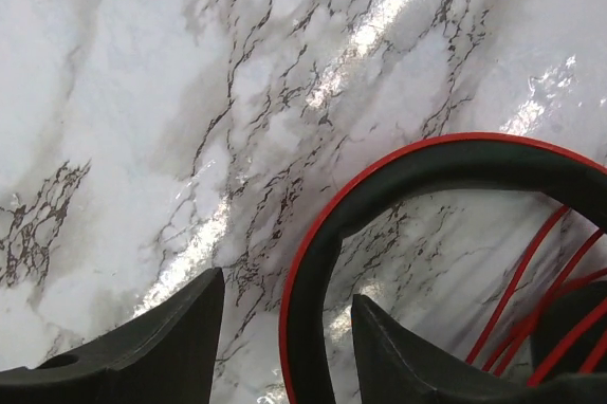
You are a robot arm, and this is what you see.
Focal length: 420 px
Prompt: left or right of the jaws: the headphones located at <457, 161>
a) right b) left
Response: a)

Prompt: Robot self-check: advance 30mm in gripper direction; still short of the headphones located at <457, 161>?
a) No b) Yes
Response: b)

